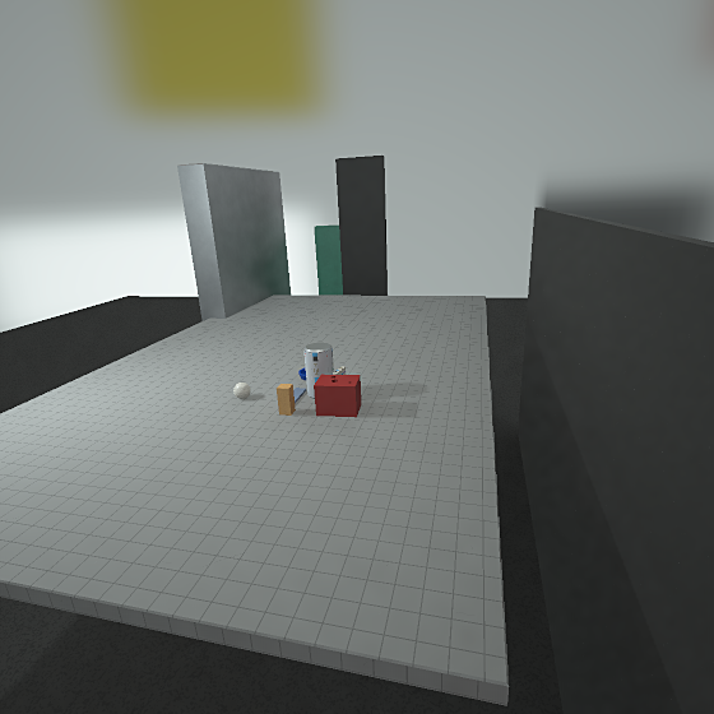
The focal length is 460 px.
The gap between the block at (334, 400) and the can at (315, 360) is 1.8 centimeters.
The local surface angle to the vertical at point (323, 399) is 0 deg.
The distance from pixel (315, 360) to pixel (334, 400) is 11.8 centimeters.
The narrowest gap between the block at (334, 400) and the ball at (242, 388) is 18.2 centimeters.
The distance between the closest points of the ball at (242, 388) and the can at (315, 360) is 13.6 centimeters.
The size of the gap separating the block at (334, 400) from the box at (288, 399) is 5.3 centimeters.
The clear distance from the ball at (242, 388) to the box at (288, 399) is 11.3 centimeters.
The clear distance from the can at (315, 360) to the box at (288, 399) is 6.6 centimeters.
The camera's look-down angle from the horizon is 19 deg.
